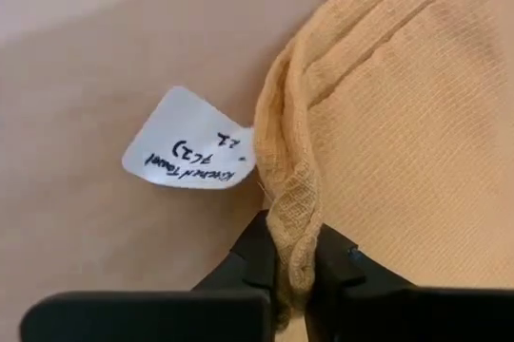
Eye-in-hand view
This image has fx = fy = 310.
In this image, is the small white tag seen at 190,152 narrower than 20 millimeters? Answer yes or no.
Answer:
No.
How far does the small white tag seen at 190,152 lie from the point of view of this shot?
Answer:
11.2 centimeters.
